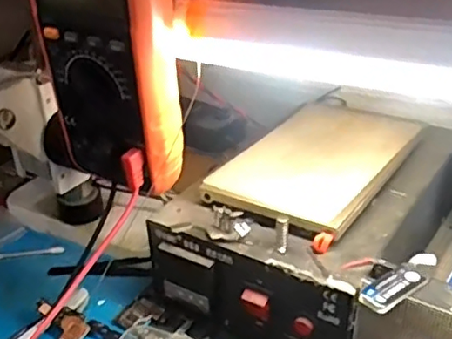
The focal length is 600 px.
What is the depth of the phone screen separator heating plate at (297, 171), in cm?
48.0
